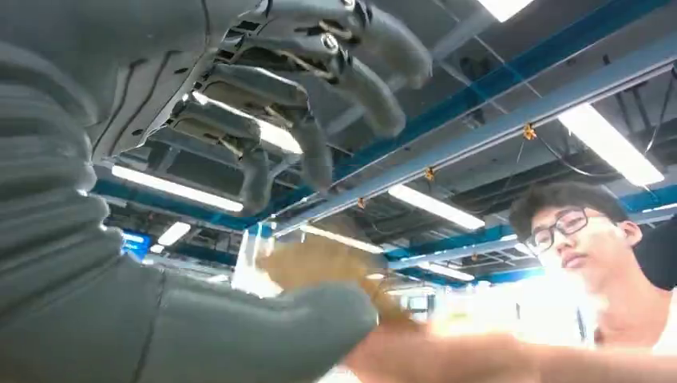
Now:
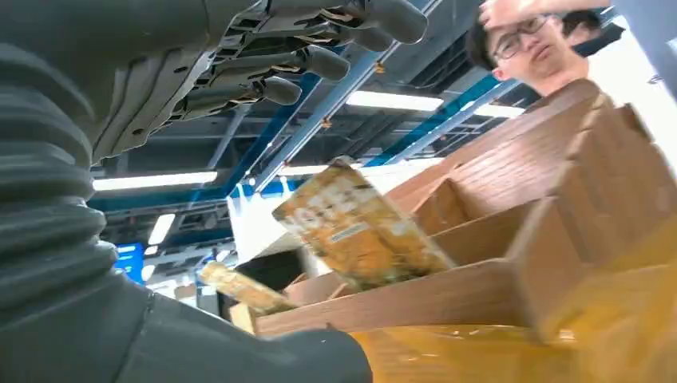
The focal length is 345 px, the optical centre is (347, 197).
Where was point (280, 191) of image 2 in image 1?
[296, 244]
